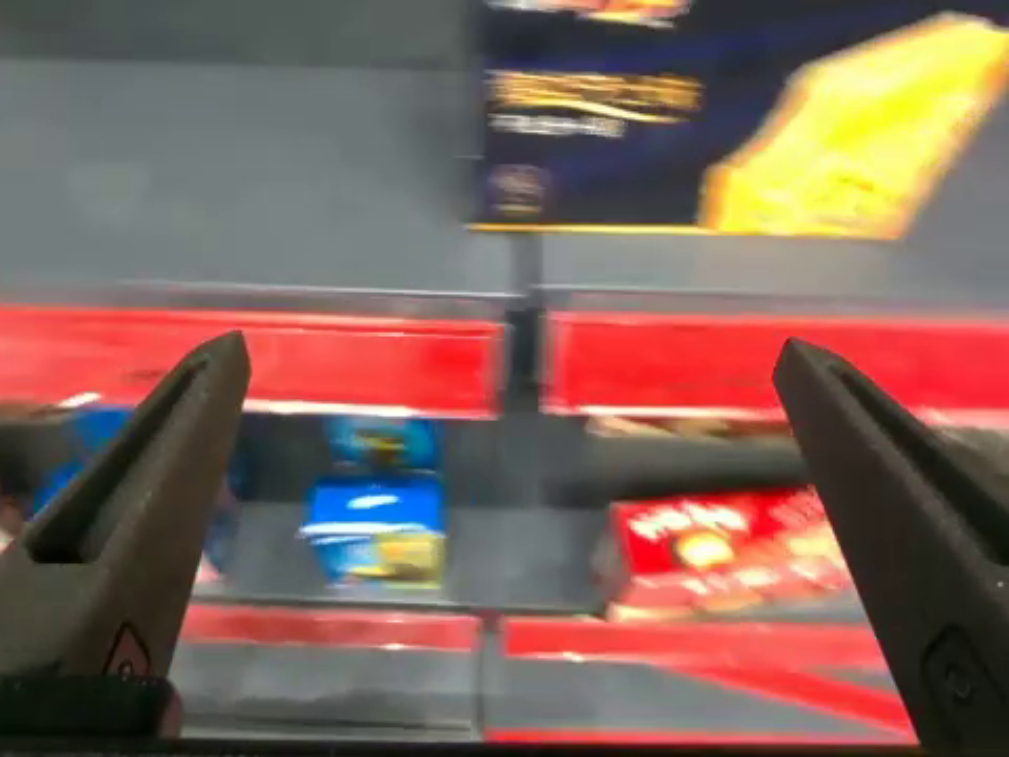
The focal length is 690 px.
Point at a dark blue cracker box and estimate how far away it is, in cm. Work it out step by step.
Pixel: (371, 528)
Opposite edges: (301, 530), (442, 530)
Size in the image = 442 - 301 = 141 px
Real size ~ 9.8 cm
Distance from the camera = focal length * real size / size in the image = 690 * 9.8 / 141 = 48.0 cm
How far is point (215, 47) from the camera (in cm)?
31.4
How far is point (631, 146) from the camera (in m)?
0.22
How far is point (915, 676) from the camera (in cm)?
8.5
